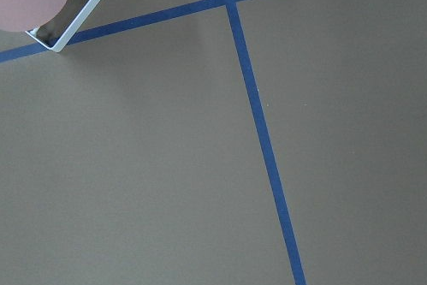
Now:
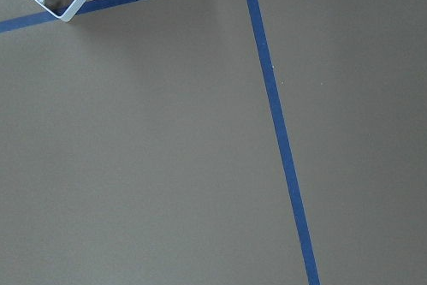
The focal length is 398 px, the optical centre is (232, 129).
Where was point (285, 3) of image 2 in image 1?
[268, 29]
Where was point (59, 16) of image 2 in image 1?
[51, 47]
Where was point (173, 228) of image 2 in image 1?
[165, 250]
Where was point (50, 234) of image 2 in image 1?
[45, 258]
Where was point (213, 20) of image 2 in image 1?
[199, 47]
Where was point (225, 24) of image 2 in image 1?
[211, 50]
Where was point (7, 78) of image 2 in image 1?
[1, 107]
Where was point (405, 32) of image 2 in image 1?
[384, 52]
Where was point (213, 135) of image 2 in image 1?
[202, 157]
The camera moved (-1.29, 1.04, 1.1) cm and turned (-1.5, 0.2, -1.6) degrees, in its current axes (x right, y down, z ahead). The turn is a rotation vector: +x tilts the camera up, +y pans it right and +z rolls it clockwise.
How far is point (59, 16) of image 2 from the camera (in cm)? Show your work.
Match in image 1: (51, 47)
Lens distortion: small
With the camera's turn undone = (51, 47) rotated by (1.5, -0.2, 1.6) degrees = (51, 31)
Shift in y = 31 − 16 = 15 px
Pixels from centre = 31 − 129 = -98 px
Depth = (focal length × move down − pixels from centre × move ahead) ÷ shift = (398 × 1.04 − (-98) × 1.1) ÷ 15 = (413.92 − (-107.8)) ÷ 15 = 521.72 ÷ 15 = 34.8 cm
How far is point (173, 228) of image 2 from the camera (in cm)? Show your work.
Match in image 1: (165, 250)
Lens distortion: small
With the camera's turn undone = (165, 250) rotated by (1.5, -0.2, 1.6) degrees = (161, 237)
Shift in x = 161 − 173 = -12 px
Pixels from centre = 161 − 232 = -71 px
Depth = (focal length × move right − pixels from centre × move ahead) ÷ shift = (398 × (-1.29) − (-71) × 1.1) ÷ (-12) = (-513.42 − (-78.1)) ÷ (-12) = -435.32 ÷ (-12) = 36.3 cm
